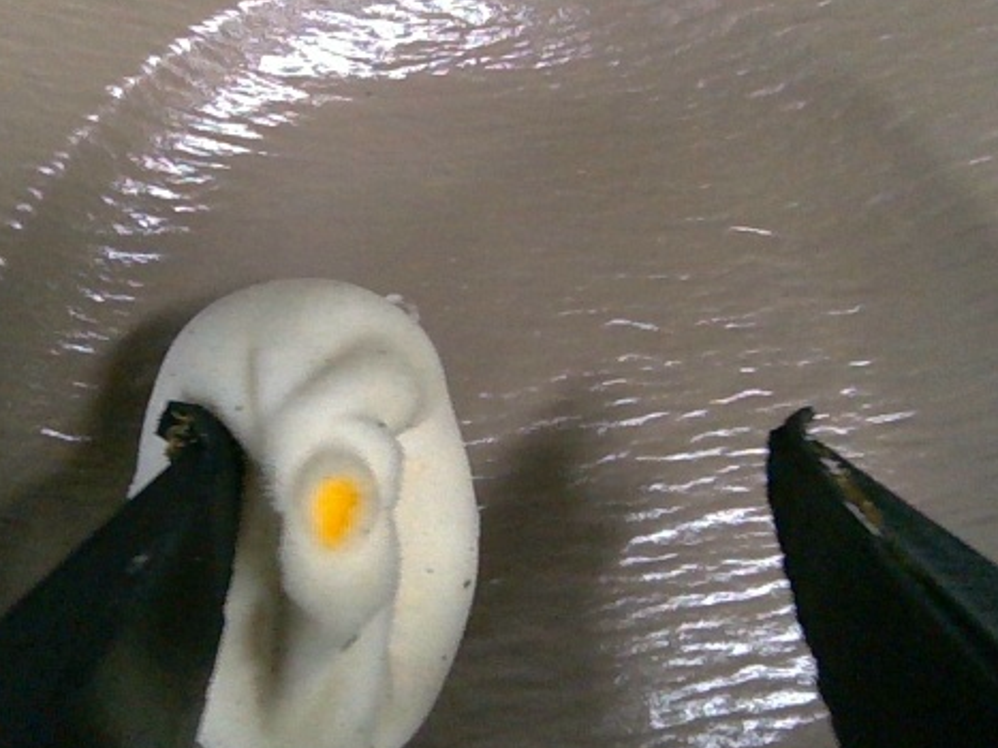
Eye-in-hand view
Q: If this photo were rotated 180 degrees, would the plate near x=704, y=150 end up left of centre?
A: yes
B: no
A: A
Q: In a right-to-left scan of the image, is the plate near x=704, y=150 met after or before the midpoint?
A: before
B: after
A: A
